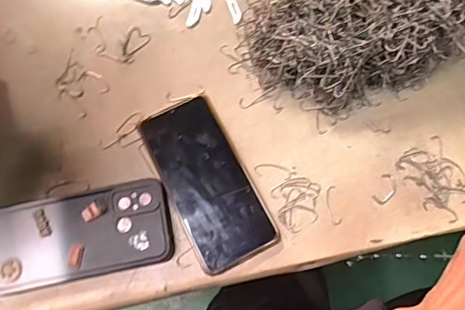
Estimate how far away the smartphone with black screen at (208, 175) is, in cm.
42.9
